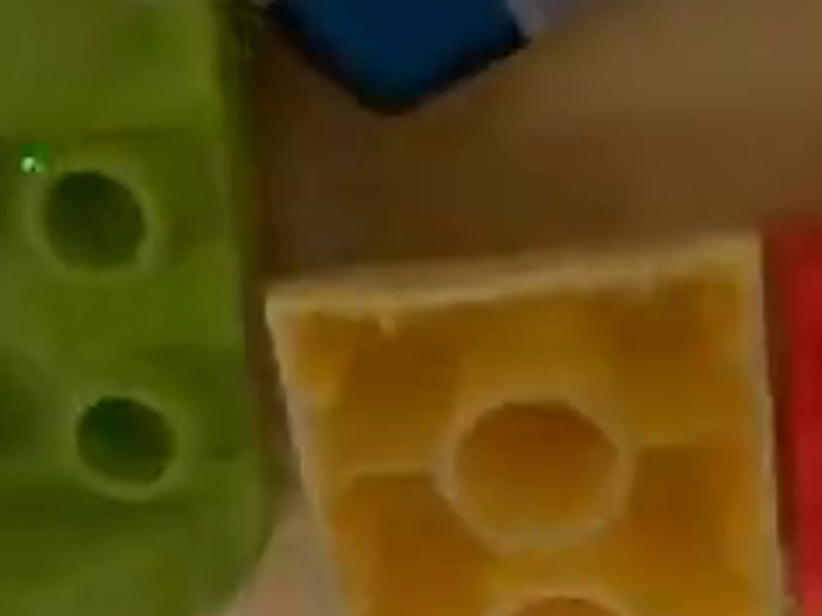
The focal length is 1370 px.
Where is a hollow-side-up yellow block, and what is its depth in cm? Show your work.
Location: (557, 565)
Opposite edges: (338, 576), (776, 526)
Apparent span = sqrt((776 - 338)**2 + (576 - 526)**2) = 441 px
Real span ~ 3.1 cm
Distance from the camera = focal length * real span / apparent span = 1370 * 3.1 / 441 = 9.6 cm
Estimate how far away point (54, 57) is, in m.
0.083
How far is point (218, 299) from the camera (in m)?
0.092
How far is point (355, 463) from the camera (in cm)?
9.6
